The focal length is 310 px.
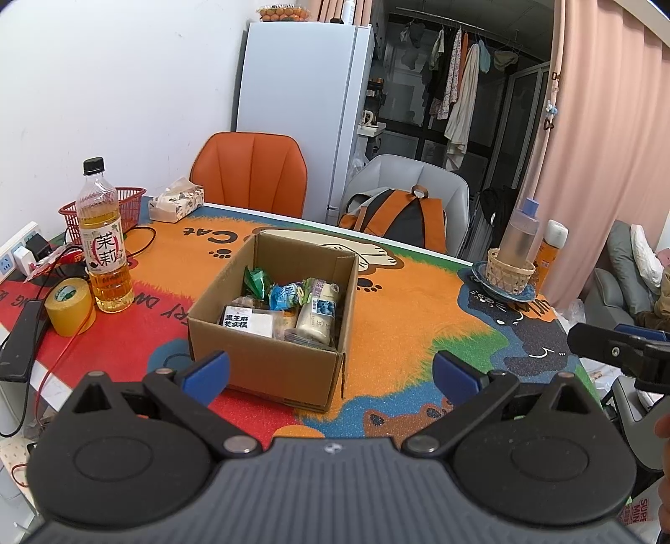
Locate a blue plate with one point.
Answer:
(498, 290)

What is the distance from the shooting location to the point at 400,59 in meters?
2.783

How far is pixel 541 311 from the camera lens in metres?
0.591

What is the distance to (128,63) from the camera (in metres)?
0.574

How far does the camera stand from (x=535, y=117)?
195.4 centimetres

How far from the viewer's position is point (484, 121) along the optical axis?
2793mm

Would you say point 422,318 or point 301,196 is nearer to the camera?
point 422,318

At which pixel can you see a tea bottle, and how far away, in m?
(105, 247), 0.334 m

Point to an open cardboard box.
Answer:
(268, 364)

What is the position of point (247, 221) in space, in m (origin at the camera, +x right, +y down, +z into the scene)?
(-0.207, -0.140, 0.733)

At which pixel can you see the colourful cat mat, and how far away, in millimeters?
(419,310), 523 millimeters

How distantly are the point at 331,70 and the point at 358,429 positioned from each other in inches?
50.12

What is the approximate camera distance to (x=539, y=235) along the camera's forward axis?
157.9 centimetres

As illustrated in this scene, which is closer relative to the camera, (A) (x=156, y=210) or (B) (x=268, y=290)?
(B) (x=268, y=290)

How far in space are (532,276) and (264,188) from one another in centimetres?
102.9

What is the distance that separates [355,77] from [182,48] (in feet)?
2.249

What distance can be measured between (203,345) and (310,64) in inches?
48.66

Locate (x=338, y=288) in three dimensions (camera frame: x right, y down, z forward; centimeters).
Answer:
(0.9, 1.3, 43.8)

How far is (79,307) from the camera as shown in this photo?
321mm

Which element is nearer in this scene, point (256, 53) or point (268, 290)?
point (268, 290)

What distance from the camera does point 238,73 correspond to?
113.1 cm
